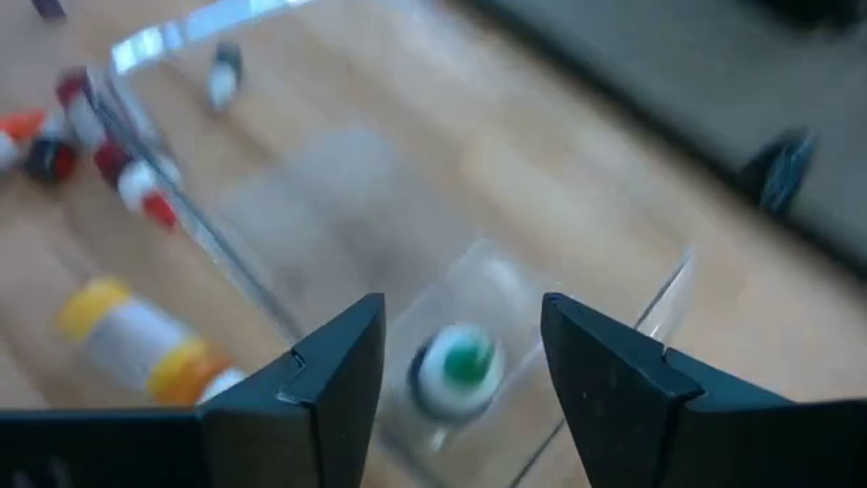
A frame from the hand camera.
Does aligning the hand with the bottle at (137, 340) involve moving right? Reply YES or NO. NO
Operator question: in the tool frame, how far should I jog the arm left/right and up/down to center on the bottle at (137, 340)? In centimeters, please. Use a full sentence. To center the bottle at (137, 340) on the tool axis, the gripper moves 14.8 centimeters to the left and 5.8 centimeters down.
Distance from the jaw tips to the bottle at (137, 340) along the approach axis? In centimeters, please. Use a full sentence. The gripper's remaining advance to be level with the bottle at (137, 340) is 7.9 centimeters.
